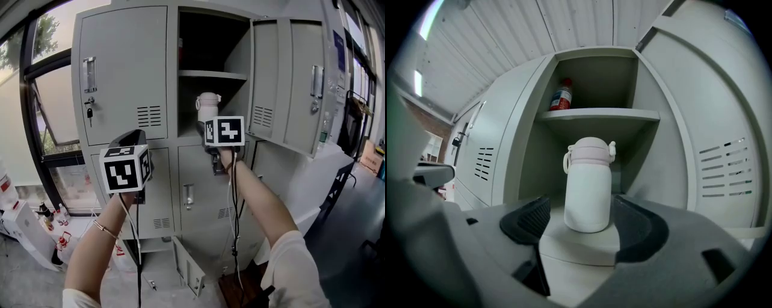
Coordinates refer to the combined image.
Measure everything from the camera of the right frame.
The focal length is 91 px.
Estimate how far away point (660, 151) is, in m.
0.15
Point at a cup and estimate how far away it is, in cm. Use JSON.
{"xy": [589, 180], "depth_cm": 11.6}
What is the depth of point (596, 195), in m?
0.11
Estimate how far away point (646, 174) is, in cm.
20.5
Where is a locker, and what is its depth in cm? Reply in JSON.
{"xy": [654, 156], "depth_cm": 17.3}
